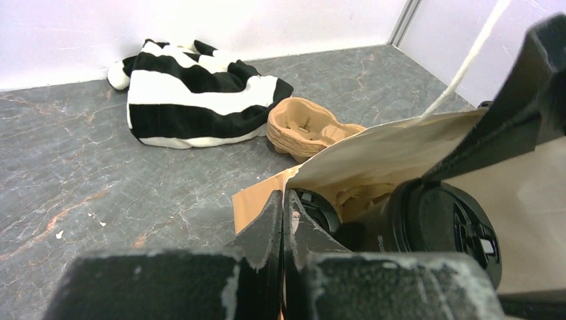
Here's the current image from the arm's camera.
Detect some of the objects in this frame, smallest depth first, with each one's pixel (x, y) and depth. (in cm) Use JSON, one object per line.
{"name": "black round plastic lid", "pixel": [438, 217], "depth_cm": 18.8}
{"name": "black white striped cloth", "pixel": [197, 95], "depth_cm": 46.8}

